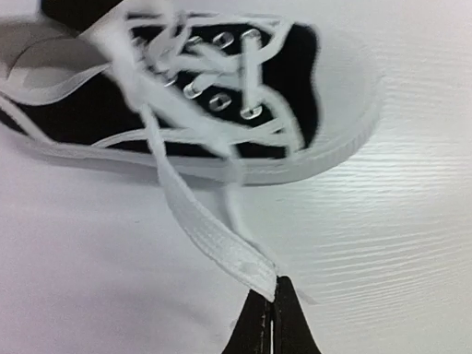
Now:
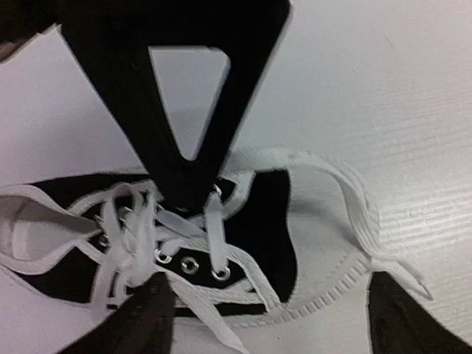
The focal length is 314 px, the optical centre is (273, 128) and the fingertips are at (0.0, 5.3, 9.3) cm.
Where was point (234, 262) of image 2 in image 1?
[266, 102]
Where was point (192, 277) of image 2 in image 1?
[218, 114]
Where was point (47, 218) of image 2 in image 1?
[52, 64]
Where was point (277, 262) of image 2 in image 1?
[305, 107]
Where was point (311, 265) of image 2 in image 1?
[336, 115]
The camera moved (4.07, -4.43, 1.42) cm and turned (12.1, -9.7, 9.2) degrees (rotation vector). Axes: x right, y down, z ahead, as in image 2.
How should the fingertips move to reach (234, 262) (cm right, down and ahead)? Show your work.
In image 1: (266, 102)
Lens distortion: too large to triangulate
Depth ≈ 13.8 cm
Right of the camera ≈ -1.8 cm
Down from the camera ≈ 6.3 cm
From the fingertips = (right, down, depth) - fingertips = (-1.8, 6.3, 13.8) - (0.0, 5.3, 9.3) = (-1.8, 1.0, 4.5) cm
Would the fingertips close on that exact spot? no
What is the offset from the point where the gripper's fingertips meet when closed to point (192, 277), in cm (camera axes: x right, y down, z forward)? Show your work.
In image 1: (218, 114)
Lens distortion: too large to triangulate
Depth ≈ 13.5 cm
Right of the camera ≈ -3.9 cm
Down from the camera ≈ 7.1 cm
From the fingertips = (right, down, depth) - fingertips = (-3.9, 7.1, 13.5) - (0.0, 5.3, 9.3) = (-3.9, 1.8, 4.2) cm
Would the fingertips close on that exact spot? no
